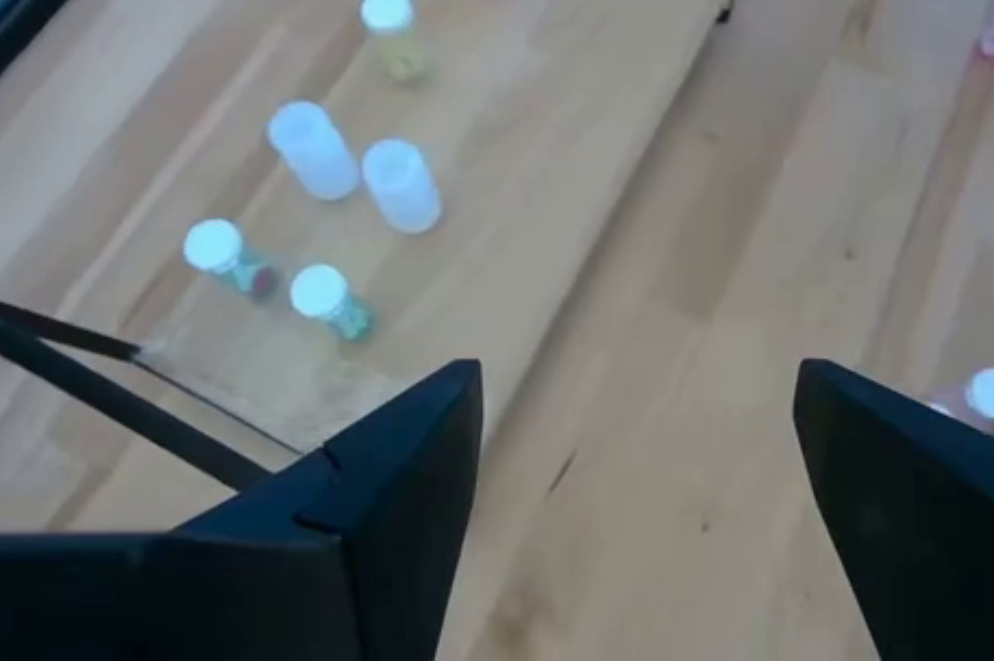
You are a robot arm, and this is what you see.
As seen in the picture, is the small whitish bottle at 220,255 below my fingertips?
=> no
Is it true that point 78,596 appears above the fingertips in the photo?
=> no
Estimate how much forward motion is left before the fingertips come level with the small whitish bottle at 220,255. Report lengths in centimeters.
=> 23.3
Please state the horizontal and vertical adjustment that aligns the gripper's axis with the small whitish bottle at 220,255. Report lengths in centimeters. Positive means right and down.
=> (-18.5, 5.4)
